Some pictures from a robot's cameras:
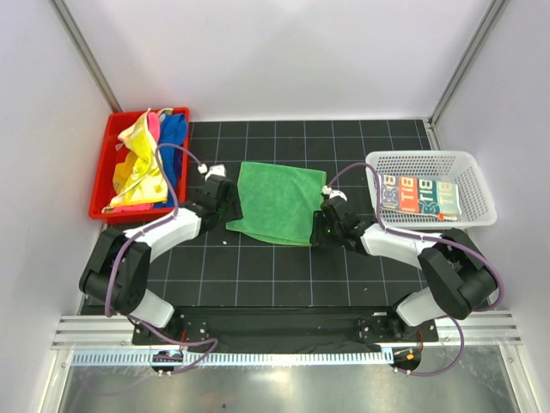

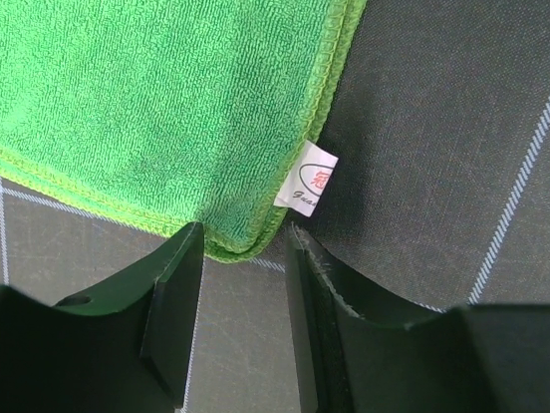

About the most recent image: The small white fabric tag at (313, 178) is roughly 1.4 cm across.
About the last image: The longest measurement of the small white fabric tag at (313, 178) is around 2.4 cm.
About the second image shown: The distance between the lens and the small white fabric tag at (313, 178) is 14.0 cm.
